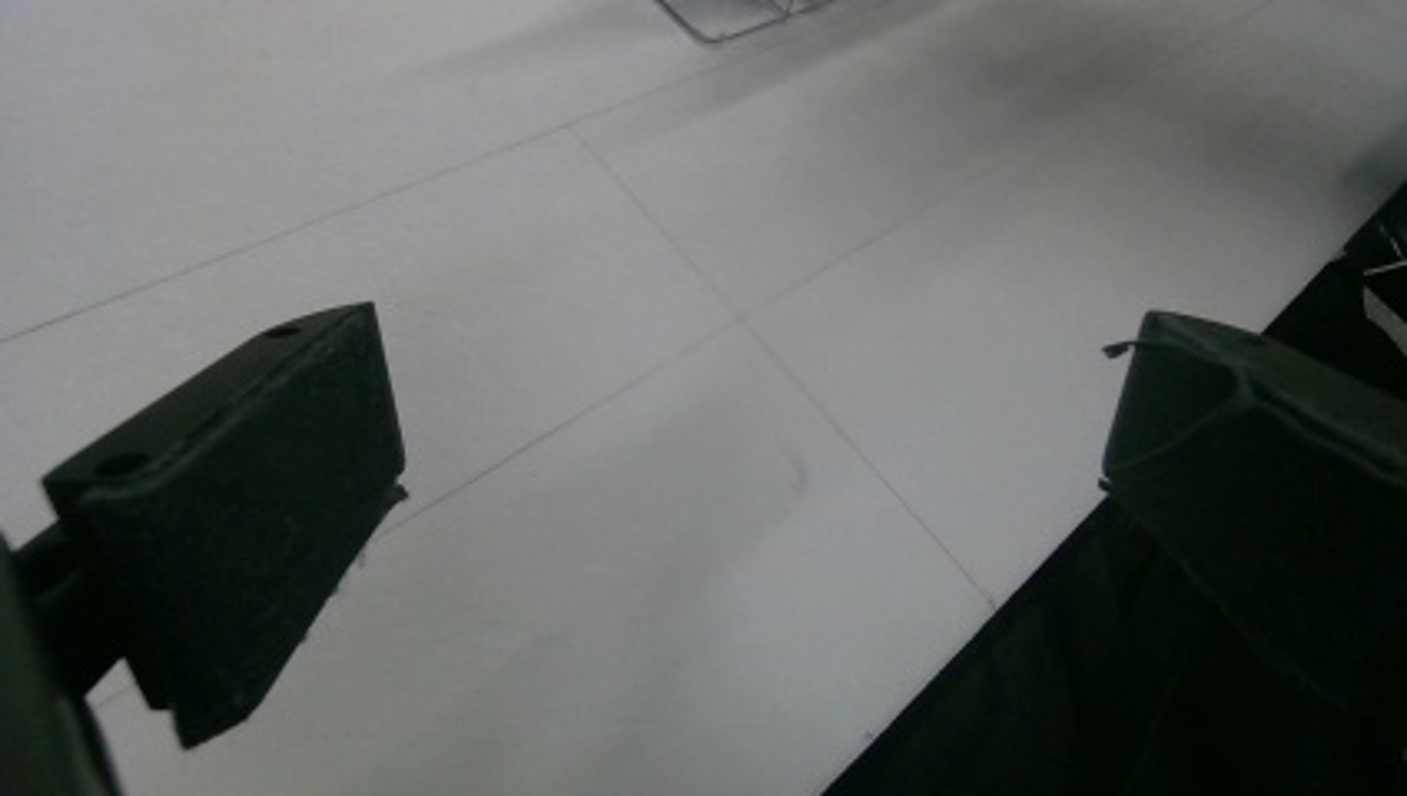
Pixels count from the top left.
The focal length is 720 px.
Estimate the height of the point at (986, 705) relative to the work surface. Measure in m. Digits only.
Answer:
0.000
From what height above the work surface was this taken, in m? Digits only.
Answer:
0.177
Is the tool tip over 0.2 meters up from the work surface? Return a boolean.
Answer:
false
